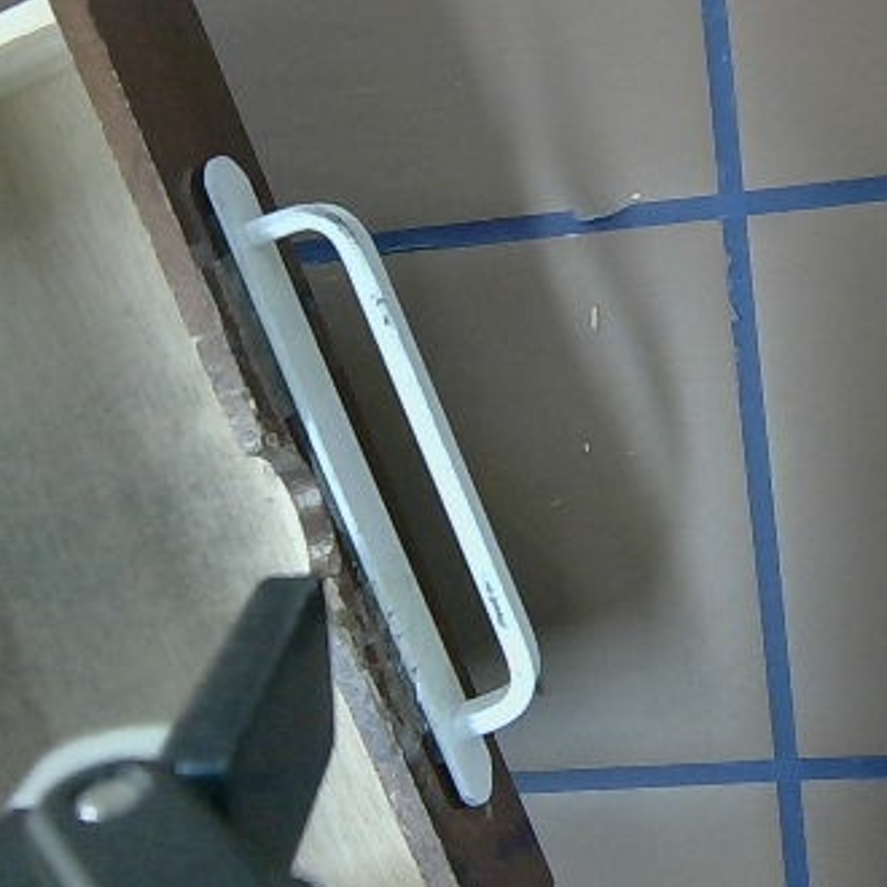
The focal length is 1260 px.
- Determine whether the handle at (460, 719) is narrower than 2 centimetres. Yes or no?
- No.
